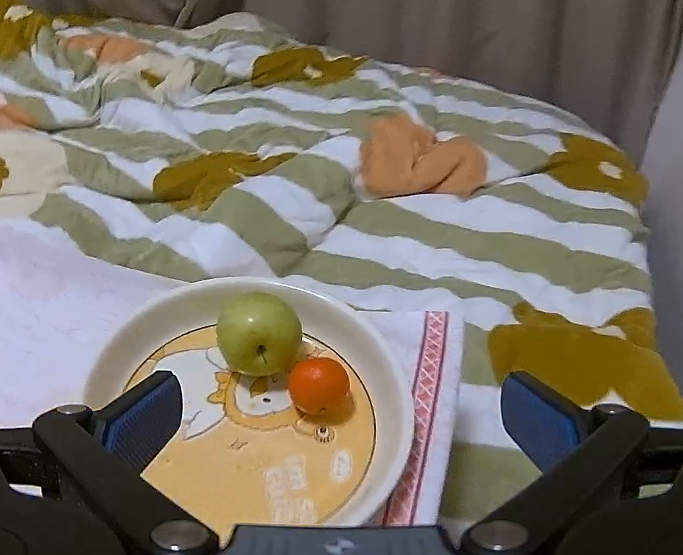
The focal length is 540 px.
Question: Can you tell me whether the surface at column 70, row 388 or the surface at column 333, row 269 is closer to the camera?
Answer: The closer one is the surface at column 70, row 388.

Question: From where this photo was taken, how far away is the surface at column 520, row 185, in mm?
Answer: Close to 875 millimeters.

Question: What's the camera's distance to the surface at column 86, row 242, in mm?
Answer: Depth: 707 millimeters.

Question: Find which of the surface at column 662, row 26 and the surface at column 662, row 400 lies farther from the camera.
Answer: The surface at column 662, row 26, it's more distant.

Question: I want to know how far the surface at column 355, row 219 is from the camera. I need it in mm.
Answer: The depth is 809 millimeters.

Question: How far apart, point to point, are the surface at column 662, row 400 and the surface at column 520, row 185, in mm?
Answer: Looks like 504 millimeters.

